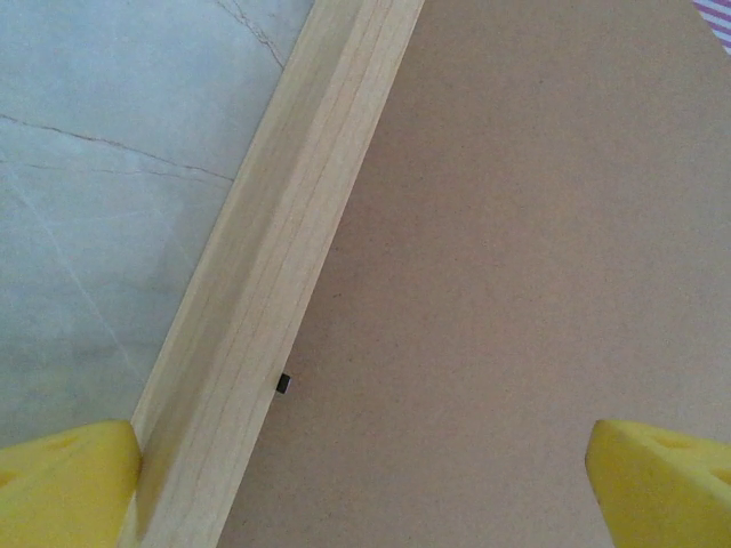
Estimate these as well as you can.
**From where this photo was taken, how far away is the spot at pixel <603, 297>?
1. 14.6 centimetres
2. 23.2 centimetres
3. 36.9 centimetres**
2.

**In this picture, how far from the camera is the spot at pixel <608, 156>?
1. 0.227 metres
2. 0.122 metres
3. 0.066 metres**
1.

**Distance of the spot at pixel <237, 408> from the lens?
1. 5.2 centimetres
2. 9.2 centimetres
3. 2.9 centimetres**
2.

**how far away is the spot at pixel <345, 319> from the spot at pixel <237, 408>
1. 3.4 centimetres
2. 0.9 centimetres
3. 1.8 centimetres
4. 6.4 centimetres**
4.

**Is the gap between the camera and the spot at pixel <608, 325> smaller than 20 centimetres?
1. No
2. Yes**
1.

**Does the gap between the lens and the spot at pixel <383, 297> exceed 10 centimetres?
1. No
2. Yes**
2.

